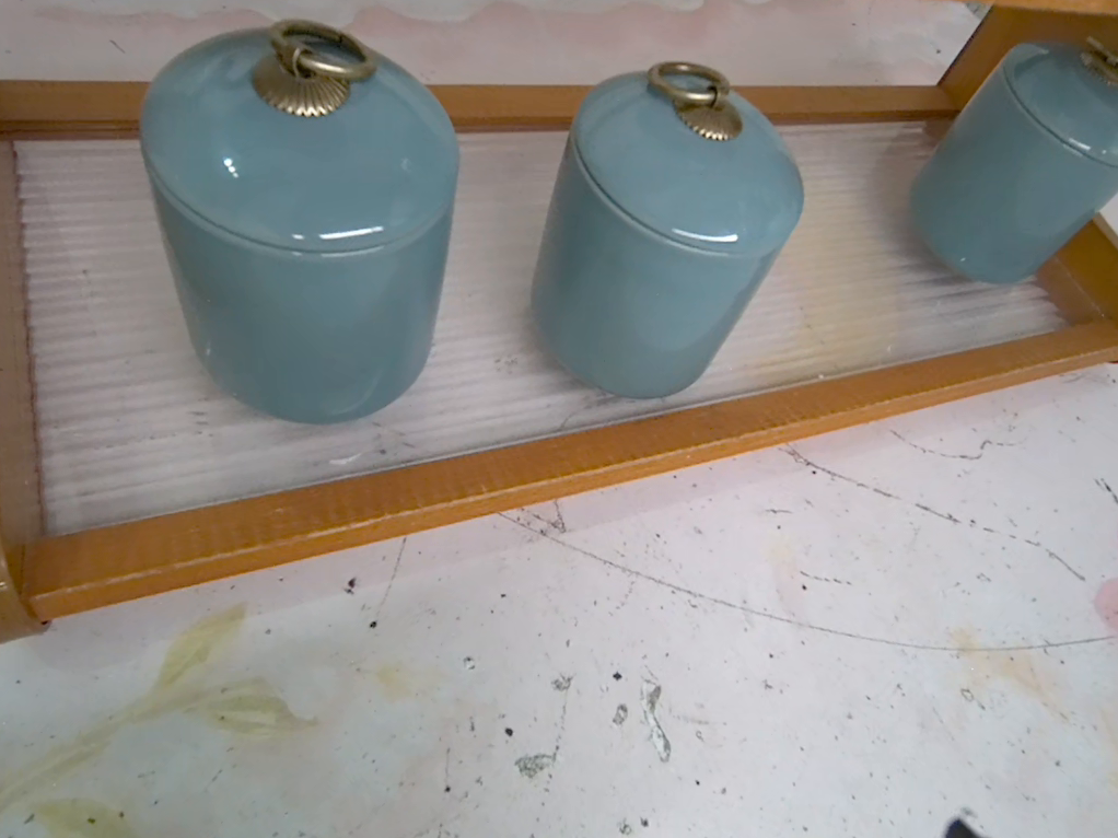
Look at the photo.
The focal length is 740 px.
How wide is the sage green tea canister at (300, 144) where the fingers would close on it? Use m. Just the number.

0.073

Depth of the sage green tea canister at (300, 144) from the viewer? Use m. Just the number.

0.170

